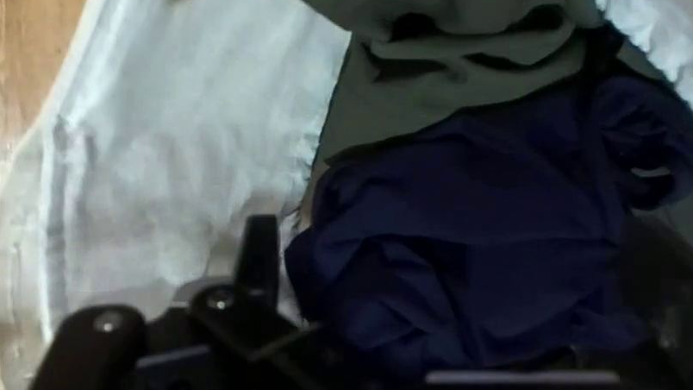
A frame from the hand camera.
Point to the crumpled dark navy cloth, then give the depth in centimeters. (477, 210), 35cm
Find the depth of the spot at pixel (570, 22). I need it in centimeters. Round it. 29cm
